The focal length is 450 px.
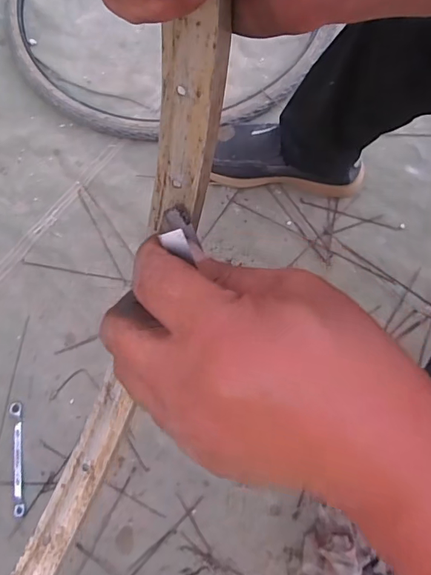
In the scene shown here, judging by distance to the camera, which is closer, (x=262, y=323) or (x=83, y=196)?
(x=262, y=323)

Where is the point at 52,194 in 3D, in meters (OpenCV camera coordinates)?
(-0.277, -0.158, 0.711)

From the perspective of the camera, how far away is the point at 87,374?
0.681 meters

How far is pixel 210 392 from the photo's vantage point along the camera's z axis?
0.550 feet

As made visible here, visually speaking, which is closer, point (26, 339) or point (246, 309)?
point (246, 309)

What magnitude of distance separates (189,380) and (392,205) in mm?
635

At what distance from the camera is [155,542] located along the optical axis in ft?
2.157

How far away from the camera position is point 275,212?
718 mm

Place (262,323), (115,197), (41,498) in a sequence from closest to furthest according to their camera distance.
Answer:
(262,323) → (41,498) → (115,197)

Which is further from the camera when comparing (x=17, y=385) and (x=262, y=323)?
(x=17, y=385)

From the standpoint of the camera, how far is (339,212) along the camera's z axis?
28.43 inches

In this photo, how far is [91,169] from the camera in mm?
720

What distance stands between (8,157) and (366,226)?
0.603m

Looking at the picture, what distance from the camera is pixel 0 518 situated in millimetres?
642

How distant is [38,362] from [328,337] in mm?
597

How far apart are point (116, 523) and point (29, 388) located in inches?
8.24

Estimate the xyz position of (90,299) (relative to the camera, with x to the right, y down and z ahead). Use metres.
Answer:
(-0.194, 0.013, 0.685)

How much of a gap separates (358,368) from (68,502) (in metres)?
0.219

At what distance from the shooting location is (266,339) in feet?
0.547

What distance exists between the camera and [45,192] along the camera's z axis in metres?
0.711

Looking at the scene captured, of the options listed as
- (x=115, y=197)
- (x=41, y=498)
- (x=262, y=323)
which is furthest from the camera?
(x=115, y=197)

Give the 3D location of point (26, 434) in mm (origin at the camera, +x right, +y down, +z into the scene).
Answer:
(-272, 199, 662)

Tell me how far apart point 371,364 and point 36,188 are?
674 millimetres
